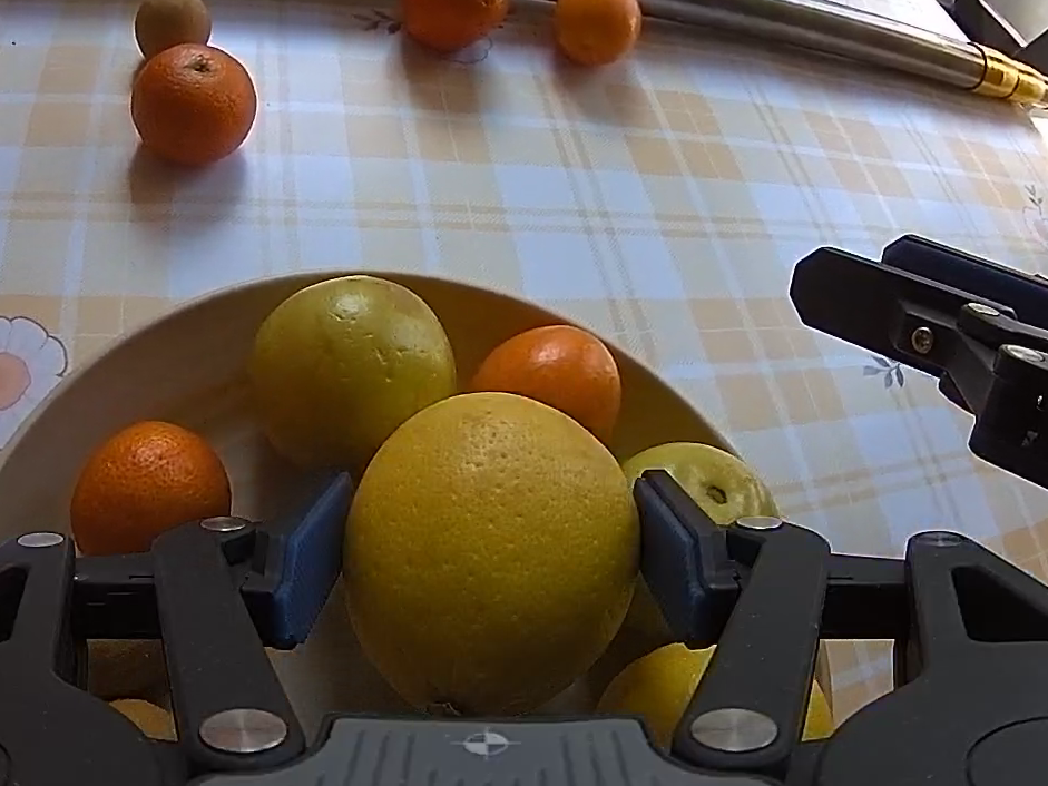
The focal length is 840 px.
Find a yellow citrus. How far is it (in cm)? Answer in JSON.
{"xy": [353, 366], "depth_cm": 16.9}
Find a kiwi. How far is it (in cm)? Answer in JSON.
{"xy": [173, 18], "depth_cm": 24.7}
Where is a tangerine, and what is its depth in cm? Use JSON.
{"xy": [192, 101], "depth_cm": 22.3}
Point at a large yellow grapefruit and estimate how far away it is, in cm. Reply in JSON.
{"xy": [492, 550], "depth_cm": 11.2}
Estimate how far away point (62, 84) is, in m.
0.25
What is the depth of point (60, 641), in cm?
7.1
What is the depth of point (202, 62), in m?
0.23
